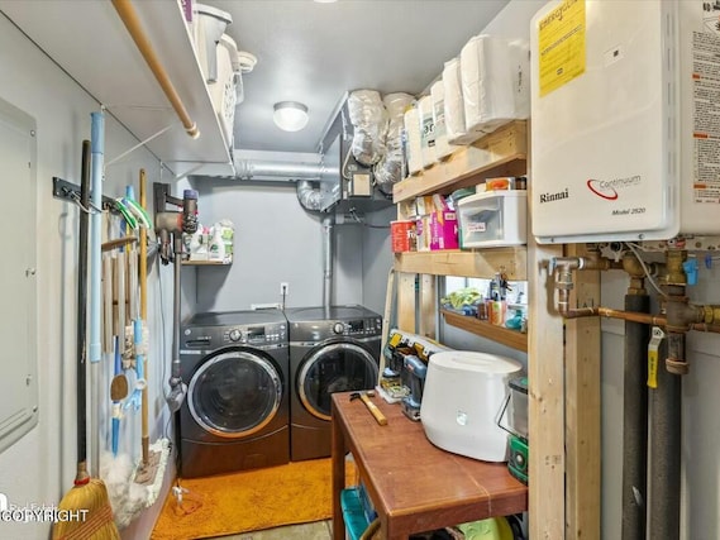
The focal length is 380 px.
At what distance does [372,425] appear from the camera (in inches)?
62.9

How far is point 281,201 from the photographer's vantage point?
12.2 ft

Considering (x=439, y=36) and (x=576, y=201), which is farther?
(x=439, y=36)

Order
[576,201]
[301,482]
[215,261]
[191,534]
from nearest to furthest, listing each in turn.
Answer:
1. [576,201]
2. [191,534]
3. [301,482]
4. [215,261]

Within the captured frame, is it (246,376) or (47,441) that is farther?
(246,376)

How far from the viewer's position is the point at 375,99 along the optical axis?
2338mm

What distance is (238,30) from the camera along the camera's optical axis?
1.74 meters

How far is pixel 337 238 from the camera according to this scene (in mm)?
3813

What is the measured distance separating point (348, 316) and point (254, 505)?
4.58 feet

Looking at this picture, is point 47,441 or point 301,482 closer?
point 47,441

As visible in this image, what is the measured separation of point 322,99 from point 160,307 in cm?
167

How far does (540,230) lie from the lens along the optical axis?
1.01 metres

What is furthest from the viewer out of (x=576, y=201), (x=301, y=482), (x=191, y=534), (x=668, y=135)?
(x=301, y=482)

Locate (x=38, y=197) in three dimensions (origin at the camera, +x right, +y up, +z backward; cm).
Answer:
(-88, 20, -102)

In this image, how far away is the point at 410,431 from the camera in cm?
154

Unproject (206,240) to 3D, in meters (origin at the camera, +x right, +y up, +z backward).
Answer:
(-1.28, 0.24, -3.15)

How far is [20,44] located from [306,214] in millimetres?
2841

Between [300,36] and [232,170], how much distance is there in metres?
1.08

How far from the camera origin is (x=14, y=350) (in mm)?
915

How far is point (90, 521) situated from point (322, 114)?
99.8 inches

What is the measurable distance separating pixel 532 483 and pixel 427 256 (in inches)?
36.6

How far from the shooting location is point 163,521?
220 cm

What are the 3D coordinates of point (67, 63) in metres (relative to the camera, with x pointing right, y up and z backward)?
(-0.86, 0.61, -1.11)
